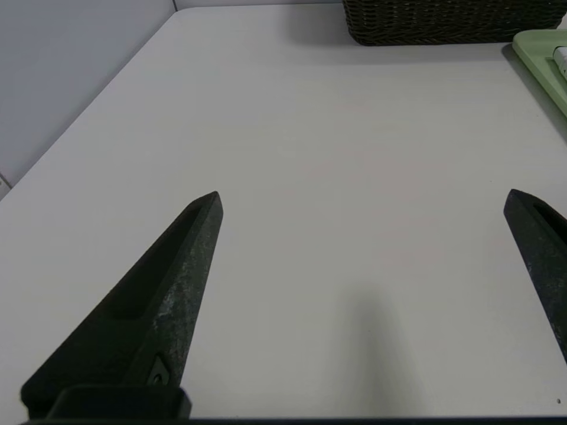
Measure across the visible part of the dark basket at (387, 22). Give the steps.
True span ~ 23.2 cm
Edge pixels: (346, 22), (559, 22)
Apparent span = 559 - 346 = 213 px
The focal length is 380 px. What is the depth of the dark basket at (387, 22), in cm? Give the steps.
Distance = focal length * true span / apparent span = 380 * 23.2 / 213 = 41.4 cm
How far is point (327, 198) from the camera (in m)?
0.264
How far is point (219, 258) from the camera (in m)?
0.232
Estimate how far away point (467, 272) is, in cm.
21.8
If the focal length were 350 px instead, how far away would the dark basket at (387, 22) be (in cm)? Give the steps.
Distance = focal length * true span / apparent span = 350 * 23.2 / 213 = 38.1 cm
